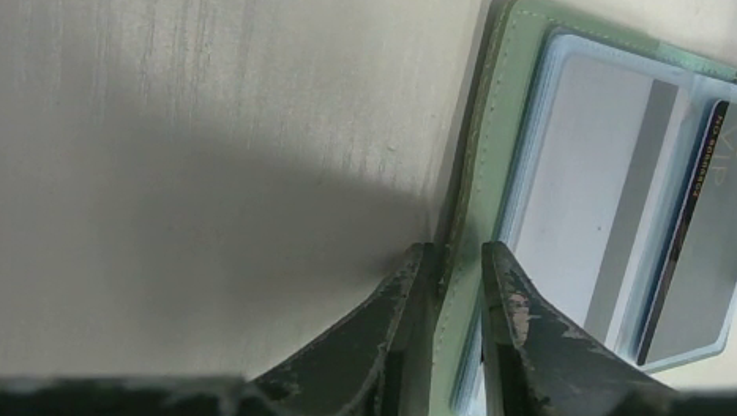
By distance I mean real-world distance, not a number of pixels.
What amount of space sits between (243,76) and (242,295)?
4.0cm

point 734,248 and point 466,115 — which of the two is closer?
point 466,115

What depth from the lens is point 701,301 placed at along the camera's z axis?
0.693 ft

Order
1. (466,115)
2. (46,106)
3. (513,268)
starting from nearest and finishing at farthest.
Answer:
(46,106), (513,268), (466,115)

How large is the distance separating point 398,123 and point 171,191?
4.4cm

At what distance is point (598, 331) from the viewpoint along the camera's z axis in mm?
184

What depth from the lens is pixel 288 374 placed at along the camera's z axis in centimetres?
8.3

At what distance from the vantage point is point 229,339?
12.9cm

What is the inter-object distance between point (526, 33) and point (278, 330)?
0.256 ft

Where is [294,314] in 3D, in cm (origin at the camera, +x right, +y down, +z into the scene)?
(-1.4, 2.0, 13.5)

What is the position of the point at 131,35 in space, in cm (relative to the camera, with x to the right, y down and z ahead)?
(-3.4, -2.5, 10.3)

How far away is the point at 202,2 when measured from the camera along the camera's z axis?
0.106 m

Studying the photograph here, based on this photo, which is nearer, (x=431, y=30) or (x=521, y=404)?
(x=521, y=404)

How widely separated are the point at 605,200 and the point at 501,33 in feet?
0.186

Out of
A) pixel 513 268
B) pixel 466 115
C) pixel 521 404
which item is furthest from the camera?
pixel 466 115

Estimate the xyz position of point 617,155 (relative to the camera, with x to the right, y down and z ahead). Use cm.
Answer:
(6.3, -1.3, 16.4)

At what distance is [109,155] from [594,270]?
120mm

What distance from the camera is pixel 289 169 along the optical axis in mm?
124

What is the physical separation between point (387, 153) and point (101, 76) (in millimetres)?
53

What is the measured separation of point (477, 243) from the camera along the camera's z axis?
15.0 cm

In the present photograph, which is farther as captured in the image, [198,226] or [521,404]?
[198,226]

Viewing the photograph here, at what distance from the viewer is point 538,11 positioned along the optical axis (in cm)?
14.1

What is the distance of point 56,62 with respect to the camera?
0.099 metres
